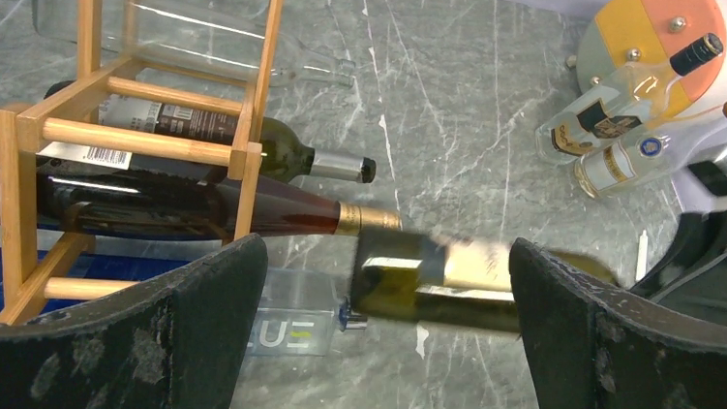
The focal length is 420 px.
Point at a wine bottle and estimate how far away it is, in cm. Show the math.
Pixel: (628, 99)
Opposite edges: (537, 147), (722, 46)
Span in the image = sqrt((722 - 537)**2 + (147 - 46)**2) = 211 px
Real span ~ 28.1 cm
Distance from the camera = focal length * real span / span in the image = 420 * 28.1 / 211 = 55.9 cm
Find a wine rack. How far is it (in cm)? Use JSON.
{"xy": [58, 120], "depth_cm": 22.6}
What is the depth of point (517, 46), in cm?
76.8
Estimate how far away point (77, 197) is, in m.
0.272
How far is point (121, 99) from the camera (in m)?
0.330
